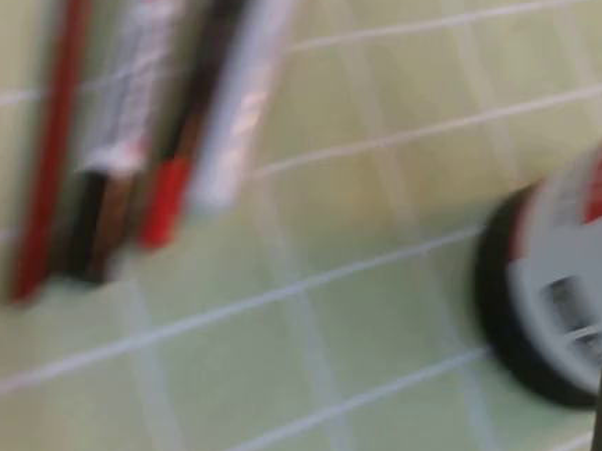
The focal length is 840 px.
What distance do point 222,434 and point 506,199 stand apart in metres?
0.127

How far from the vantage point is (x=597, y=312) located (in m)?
0.219

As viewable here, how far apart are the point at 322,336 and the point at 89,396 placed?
7.1cm

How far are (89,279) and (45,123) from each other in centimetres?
5.2

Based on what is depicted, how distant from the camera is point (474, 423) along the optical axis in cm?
26.8

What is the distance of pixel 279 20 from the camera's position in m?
0.280

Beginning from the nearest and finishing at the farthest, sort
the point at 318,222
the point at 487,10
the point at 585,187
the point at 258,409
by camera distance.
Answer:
the point at 585,187 → the point at 258,409 → the point at 318,222 → the point at 487,10

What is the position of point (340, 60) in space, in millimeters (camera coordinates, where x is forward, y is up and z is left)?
(297, 58, -14)

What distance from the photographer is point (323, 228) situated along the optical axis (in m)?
0.275

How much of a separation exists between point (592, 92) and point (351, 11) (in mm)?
101

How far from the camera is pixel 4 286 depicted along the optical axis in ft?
0.793

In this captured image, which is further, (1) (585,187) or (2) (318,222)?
(2) (318,222)

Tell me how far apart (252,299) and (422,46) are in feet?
0.386

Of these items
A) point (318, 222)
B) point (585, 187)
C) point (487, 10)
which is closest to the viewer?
point (585, 187)

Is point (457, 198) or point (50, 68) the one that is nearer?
point (50, 68)

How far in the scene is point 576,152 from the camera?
0.316 metres

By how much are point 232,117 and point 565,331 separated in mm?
119

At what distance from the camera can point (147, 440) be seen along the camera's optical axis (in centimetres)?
23.9

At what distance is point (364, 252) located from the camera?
277mm

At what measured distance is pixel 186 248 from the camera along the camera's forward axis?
26.0 centimetres

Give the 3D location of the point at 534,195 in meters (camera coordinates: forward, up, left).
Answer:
(0.258, 0.009, -0.072)

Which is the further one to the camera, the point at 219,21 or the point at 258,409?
the point at 219,21

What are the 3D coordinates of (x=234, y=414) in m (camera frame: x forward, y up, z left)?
(0.248, -0.056, 0.019)
